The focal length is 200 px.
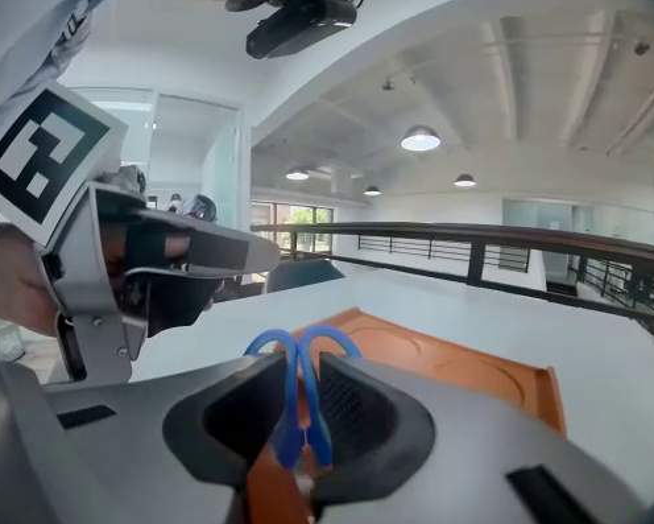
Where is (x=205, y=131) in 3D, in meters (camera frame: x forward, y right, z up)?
(1.687, -1.312, 1.437)

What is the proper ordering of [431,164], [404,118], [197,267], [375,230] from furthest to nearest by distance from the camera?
[431,164]
[404,118]
[375,230]
[197,267]

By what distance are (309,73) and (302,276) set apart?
1667 millimetres

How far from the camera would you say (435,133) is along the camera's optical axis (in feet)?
7.005

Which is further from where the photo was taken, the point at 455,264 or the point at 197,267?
the point at 455,264

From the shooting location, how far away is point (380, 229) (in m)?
1.038

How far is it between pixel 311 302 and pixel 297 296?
0.190 feet

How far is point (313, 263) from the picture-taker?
0.741 metres

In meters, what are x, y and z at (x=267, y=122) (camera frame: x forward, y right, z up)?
(1.814, -0.627, 1.523)

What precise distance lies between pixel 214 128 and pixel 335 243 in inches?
234.80

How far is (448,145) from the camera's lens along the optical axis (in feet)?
15.334

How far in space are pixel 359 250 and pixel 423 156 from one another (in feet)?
13.570

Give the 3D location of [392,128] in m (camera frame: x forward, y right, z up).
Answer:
(4.196, 1.644, 3.205)

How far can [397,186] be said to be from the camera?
21.456 ft

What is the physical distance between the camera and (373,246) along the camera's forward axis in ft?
25.060

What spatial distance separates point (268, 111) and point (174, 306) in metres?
2.303

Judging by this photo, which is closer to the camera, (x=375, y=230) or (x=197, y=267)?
(x=197, y=267)

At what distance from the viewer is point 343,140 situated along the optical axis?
4.743 m

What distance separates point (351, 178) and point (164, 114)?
4.631m

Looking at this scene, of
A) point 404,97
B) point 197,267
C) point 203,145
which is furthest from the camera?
point 404,97

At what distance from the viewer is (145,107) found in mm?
1126

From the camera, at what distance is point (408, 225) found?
3.056 feet

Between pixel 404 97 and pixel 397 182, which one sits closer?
pixel 404 97
